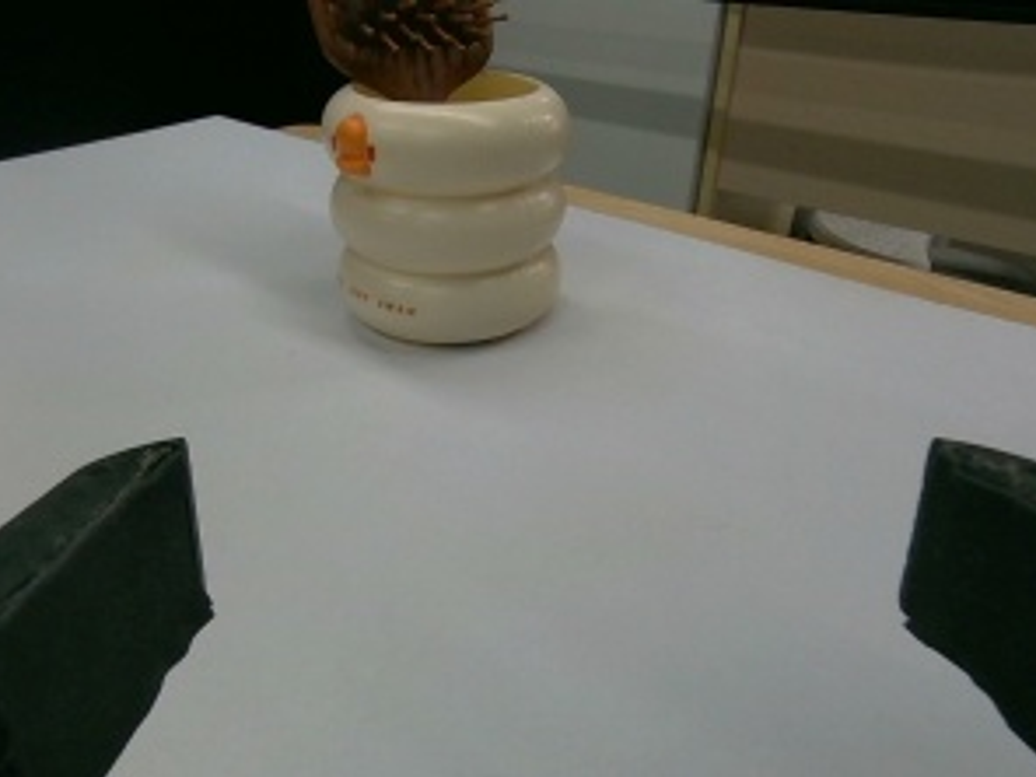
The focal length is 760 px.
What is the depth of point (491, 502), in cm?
24.7
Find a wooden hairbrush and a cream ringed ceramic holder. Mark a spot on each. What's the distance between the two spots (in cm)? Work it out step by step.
Wooden hairbrush: pixel (407, 43), depth ≈ 30.4 cm
Cream ringed ceramic holder: pixel (449, 197), depth ≈ 29.4 cm
Offset across the image ≈ 6.7 cm
Depth offset = 30.4 - 29.4 = 1.0 cm
Distance = √(offset across the image² + depth offset²) = √(6.7² + 1.0²) = 6.8 cm
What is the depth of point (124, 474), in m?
0.078
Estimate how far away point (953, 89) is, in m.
1.192
